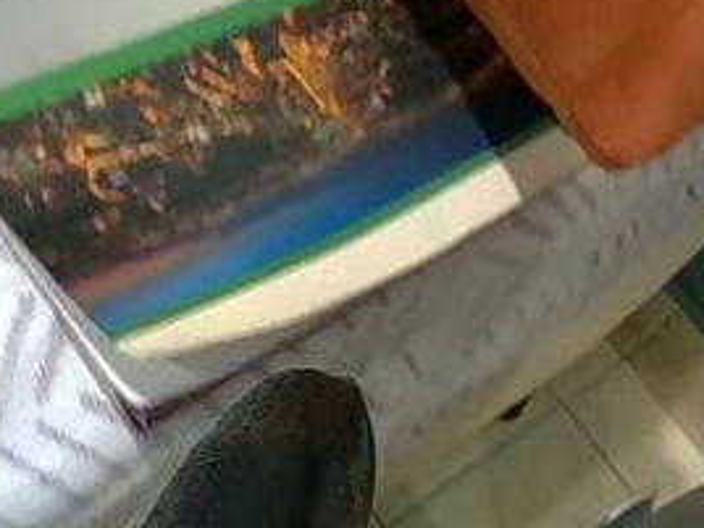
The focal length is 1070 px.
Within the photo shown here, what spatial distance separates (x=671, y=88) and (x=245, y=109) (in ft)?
0.40

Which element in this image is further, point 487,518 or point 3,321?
point 487,518

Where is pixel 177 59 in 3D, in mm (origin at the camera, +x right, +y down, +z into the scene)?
(-50, -59, 318)

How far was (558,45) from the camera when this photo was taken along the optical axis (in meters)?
0.29

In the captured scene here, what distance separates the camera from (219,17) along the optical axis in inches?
12.93

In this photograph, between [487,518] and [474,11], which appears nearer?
[474,11]

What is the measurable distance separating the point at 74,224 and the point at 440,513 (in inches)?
21.24

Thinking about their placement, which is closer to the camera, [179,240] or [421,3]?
[179,240]

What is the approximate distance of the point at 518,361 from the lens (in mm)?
519

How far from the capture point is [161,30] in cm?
32.1

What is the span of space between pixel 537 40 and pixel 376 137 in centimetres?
5.7

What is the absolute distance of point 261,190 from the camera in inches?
12.10

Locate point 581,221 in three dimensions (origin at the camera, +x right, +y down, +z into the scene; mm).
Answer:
(88, -16, 401)

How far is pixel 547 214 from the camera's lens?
36.3 cm

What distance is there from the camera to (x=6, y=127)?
0.971 ft

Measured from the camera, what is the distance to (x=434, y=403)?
18.46 inches

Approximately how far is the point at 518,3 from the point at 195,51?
95 mm

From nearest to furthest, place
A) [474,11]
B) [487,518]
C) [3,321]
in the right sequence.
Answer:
1. [3,321]
2. [474,11]
3. [487,518]

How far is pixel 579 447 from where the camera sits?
2.695 ft

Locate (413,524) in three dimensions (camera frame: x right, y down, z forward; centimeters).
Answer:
(4.5, 19.0, 76.5)

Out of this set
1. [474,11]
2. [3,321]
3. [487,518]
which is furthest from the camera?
[487,518]

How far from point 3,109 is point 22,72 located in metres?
0.01

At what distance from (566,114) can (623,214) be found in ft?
0.49
